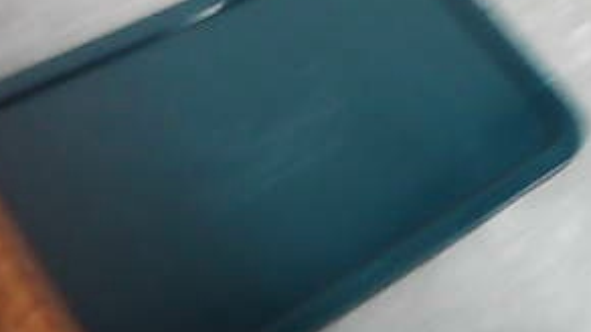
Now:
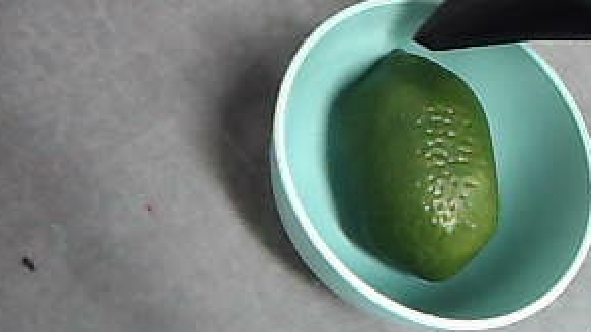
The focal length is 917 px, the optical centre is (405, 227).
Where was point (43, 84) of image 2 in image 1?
out of view
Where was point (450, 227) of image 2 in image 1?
out of view
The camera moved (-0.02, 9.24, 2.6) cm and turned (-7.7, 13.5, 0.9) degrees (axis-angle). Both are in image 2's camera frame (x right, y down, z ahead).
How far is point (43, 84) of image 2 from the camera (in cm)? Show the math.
Match in image 1: out of view, so can't triangulate
Depth ≈ 31.8 cm
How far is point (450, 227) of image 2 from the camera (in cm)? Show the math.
Match in image 1: out of view, so can't triangulate
Depth ≈ 32.1 cm
